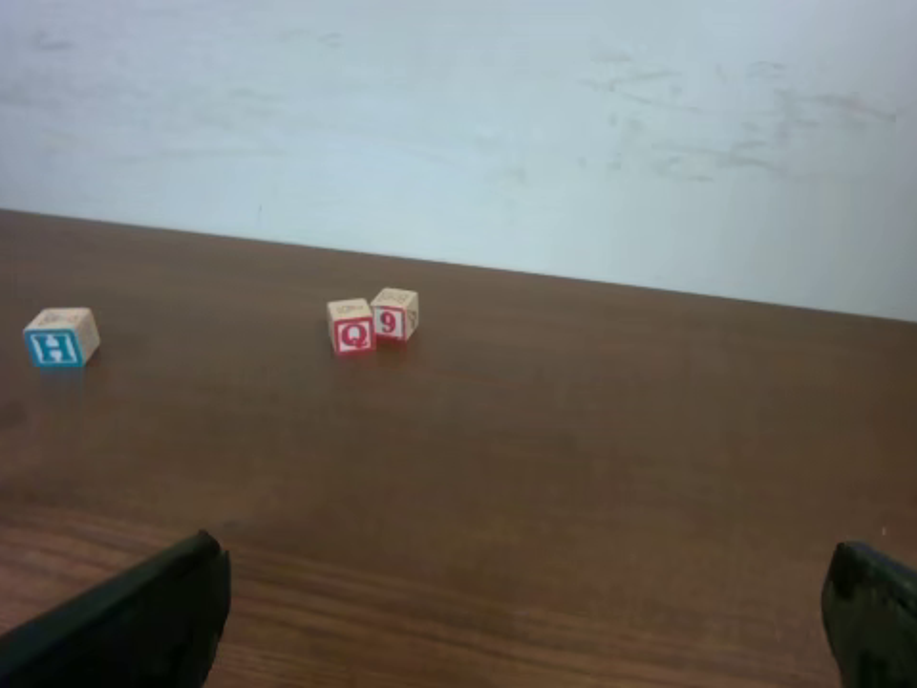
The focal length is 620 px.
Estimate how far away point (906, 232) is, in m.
0.542
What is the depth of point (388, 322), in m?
0.480
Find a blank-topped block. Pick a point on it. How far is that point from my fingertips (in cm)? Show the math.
Where the fingertips would meet: pixel (522, 570), depth ≈ 9.5 cm
Blank-topped block: pixel (60, 333), depth ≈ 41.0 cm
Forward = object depth − fingertip depth = 41.0 − 9.5 = 31.5 cm
Right of the fingertips ≈ -31.0 cm
Down from the fingertips ≈ -4.1 cm
Total distance = √(forward² + right² + down²) = √(31.5² + (-31.0)² + (-4.1)²) = 44.4 cm
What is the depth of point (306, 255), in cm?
62.2
